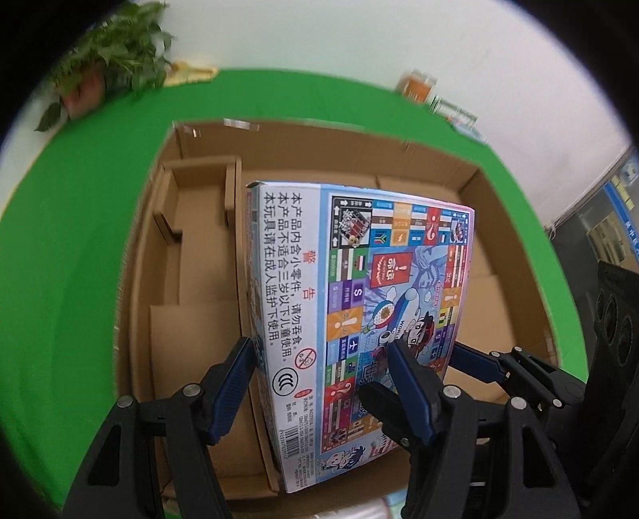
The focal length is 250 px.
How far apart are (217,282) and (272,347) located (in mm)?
112

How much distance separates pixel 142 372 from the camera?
122 mm

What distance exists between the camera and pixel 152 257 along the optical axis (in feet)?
0.538

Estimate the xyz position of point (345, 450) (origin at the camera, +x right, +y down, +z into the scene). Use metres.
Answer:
(0.015, 0.107, 0.123)

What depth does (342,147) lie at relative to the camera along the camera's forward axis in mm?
275

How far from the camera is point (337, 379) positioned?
0.104 meters

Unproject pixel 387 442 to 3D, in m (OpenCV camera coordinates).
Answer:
(0.047, 0.116, 0.138)

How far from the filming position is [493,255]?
0.316 meters

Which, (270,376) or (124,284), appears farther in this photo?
(124,284)

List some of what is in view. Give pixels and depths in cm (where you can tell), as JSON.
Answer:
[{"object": "green cloth-covered table", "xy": [80, 239]}, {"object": "orange packet", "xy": [415, 86], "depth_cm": 55.0}, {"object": "folded cardboard insert", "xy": [191, 223], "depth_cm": 19.5}, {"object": "potted plant", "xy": [107, 60]}, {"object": "open brown cardboard carton", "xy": [359, 151], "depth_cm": 28.4}, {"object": "colourful board game box", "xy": [359, 288], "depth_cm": 9.9}]

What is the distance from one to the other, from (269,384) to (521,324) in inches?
13.99

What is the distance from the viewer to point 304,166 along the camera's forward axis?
0.296 m

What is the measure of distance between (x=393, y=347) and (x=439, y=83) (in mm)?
905

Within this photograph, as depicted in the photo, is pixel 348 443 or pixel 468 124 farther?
pixel 468 124

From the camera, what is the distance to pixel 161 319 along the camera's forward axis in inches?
5.89

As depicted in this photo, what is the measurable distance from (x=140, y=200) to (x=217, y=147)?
0.430 feet

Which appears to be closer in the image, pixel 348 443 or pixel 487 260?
pixel 348 443

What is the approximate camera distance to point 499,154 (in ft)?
2.701
